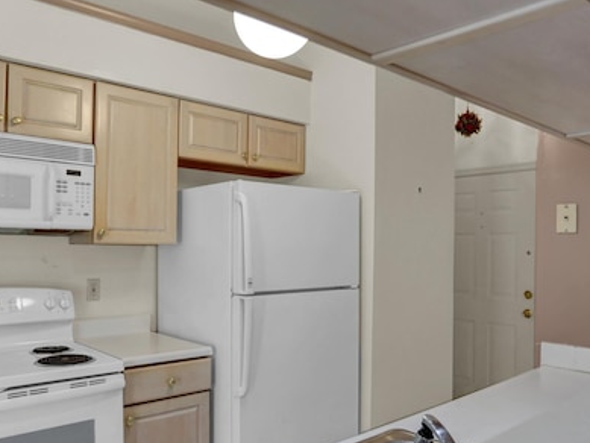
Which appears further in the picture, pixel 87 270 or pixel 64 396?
pixel 87 270

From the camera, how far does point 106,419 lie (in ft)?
6.73

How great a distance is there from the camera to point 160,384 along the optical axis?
228 centimetres

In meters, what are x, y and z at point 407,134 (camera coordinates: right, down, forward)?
(0.63, -0.49, 3.15)

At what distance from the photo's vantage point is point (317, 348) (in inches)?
106

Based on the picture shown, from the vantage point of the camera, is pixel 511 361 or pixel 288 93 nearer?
pixel 288 93

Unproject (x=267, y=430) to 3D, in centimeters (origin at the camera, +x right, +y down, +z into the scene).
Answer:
(-13, 98, 248)

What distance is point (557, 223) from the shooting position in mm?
2472

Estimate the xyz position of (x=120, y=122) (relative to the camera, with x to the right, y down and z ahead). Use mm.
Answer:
(-810, -459, 2476)

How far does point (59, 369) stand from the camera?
194cm

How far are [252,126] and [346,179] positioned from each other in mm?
597

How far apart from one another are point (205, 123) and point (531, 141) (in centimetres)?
247

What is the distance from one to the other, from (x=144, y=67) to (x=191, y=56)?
280 millimetres

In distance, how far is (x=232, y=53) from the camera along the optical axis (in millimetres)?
2901

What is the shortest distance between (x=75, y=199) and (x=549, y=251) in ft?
6.92

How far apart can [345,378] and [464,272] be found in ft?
6.31

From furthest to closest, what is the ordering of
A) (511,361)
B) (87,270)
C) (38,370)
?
1. (511,361)
2. (87,270)
3. (38,370)

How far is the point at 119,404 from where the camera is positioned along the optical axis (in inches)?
82.6

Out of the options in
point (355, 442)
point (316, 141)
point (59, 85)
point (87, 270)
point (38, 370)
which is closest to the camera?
point (355, 442)

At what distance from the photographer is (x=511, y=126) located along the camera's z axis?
162 inches

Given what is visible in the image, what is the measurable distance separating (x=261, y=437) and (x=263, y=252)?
33.8 inches

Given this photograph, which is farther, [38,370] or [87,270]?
[87,270]

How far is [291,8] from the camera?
32.1 inches
